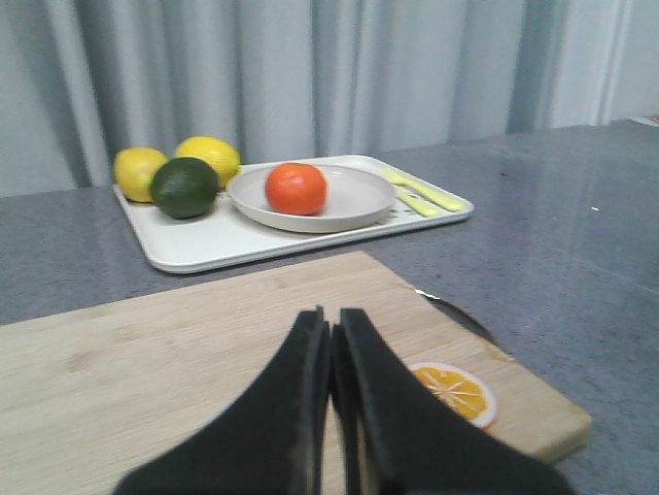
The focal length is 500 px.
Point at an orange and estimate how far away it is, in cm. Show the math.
Location: (296, 186)
Endpoints: (265, 185), (326, 191)
Apparent size = sqrt((326 - 265)**2 + (191 - 185)**2) = 61 px
True size ~ 6.8 cm
Distance = focal length * true size / apparent size = 500 * 6.8 / 61 = 55.7 cm
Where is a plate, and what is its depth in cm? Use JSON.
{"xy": [360, 196], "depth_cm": 64.0}
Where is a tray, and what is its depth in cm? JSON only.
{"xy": [220, 239], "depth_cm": 51.6}
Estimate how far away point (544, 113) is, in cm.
109.4
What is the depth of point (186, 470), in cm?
6.0
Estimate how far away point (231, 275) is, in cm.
45.5
